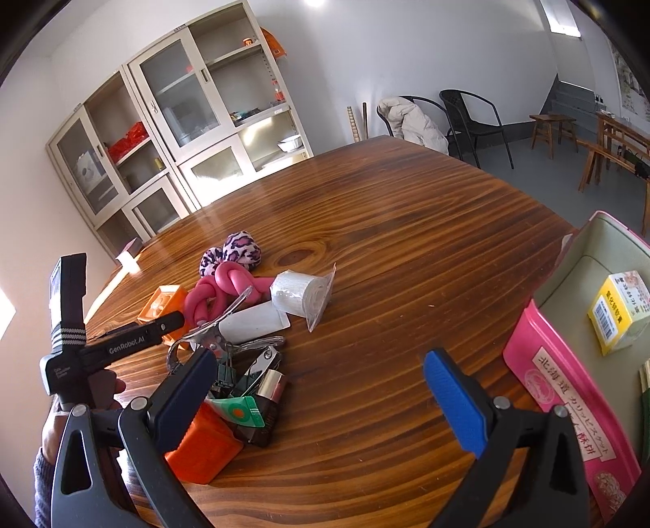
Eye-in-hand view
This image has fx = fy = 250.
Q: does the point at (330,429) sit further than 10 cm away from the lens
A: Yep
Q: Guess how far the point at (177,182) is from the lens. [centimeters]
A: 132.2 cm
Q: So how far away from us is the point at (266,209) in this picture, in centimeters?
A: 45.4 cm
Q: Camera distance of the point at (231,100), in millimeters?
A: 1349 mm
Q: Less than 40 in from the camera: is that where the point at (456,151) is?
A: Nope
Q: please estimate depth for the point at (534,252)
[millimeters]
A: 182 mm
